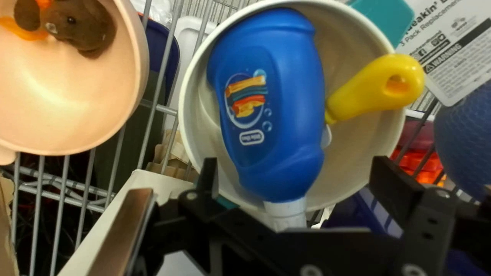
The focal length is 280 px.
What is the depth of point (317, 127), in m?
0.147
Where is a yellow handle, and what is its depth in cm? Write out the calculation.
Position in the image: (376, 88)
Endpoints: (367, 64), (378, 111)
Span in pixels = √((378 - 367)² + (111 - 64)²) = 48 px
Physical span ≈ 2.6 cm
Distance = focal length · physical span / span in pixels = 280 · 2.6 / 48 = 15.2 cm
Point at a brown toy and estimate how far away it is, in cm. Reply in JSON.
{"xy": [82, 27], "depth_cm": 16.7}
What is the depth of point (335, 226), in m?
0.228
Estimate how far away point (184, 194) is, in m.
0.114
